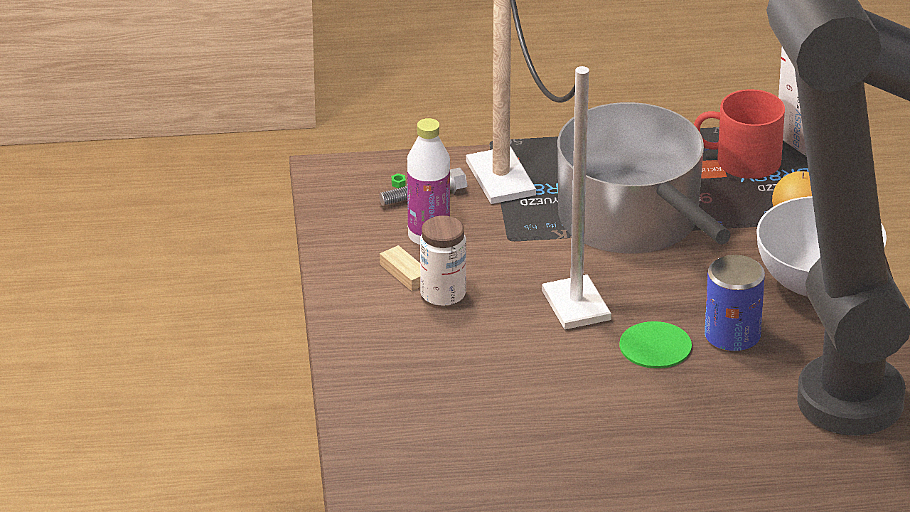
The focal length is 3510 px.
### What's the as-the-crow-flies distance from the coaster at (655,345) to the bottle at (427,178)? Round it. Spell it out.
thirty-nine centimetres

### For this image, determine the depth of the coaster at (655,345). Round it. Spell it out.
four hundred sixty-two centimetres

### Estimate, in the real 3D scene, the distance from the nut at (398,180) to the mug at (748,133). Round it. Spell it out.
forty-nine centimetres

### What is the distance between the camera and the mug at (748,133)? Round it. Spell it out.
four hundred eighty-eight centimetres

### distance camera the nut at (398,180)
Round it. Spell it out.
four hundred ninety-one centimetres

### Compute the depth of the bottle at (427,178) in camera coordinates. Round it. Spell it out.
four hundred seventy-three centimetres

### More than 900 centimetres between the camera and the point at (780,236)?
no

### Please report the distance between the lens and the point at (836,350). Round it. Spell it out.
four hundred forty-four centimetres

